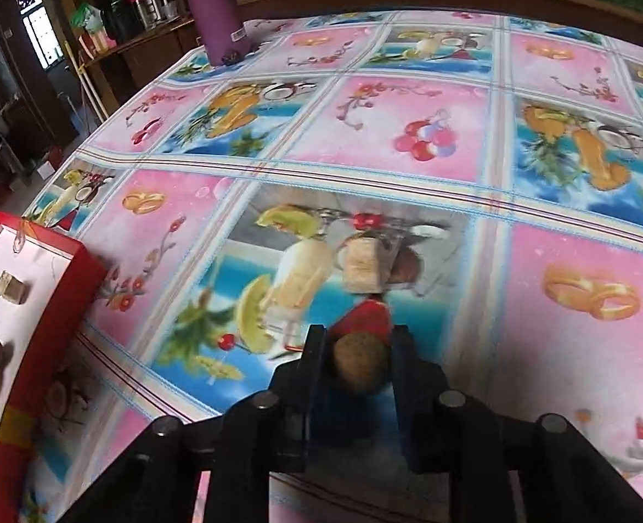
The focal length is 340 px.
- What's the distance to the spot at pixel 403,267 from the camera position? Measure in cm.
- 14.5 centimeters.
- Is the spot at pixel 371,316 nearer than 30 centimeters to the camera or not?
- Yes.
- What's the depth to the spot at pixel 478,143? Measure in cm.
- 18.3 centimeters.
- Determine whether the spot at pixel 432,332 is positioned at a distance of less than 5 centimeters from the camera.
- No.
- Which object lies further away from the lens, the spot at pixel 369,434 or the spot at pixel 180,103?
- The spot at pixel 180,103.
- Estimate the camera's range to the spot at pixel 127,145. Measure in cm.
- 30.3 centimeters.
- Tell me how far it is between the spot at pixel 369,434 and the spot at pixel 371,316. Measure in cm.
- 4.8 centimeters.
